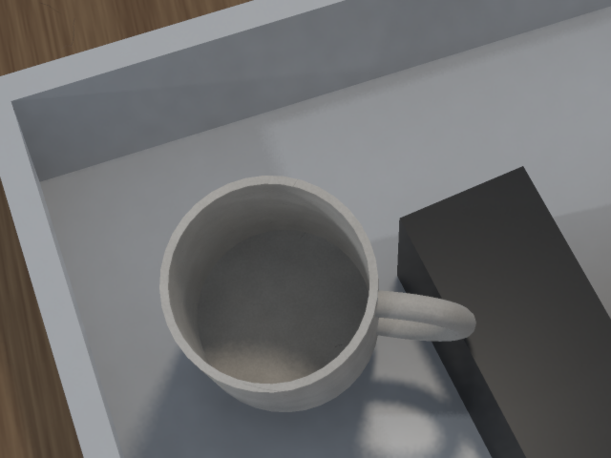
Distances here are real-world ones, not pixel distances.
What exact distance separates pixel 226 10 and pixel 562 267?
17.4cm

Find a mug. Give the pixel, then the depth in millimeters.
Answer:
(285,295), 732 millimeters

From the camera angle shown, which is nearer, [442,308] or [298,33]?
[442,308]

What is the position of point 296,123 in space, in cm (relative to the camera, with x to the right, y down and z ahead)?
(-0.4, -4.7, 80.3)

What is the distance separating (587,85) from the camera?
80.7 centimetres

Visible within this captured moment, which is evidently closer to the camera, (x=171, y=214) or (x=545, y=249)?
(x=545, y=249)

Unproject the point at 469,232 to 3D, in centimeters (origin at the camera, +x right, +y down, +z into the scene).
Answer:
(6.5, 0.1, 71.6)

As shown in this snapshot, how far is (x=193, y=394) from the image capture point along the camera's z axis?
29.51 inches

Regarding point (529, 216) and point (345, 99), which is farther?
point (345, 99)

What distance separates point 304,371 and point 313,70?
0.140 metres

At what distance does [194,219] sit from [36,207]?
0.305 ft

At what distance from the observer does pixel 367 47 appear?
785mm

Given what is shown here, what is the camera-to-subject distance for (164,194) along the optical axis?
79.0cm

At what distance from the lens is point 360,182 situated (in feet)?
2.591

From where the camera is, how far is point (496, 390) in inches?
27.06

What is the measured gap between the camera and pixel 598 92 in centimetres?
80.6

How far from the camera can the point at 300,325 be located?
73.0 cm

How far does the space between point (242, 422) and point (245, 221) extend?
0.301ft
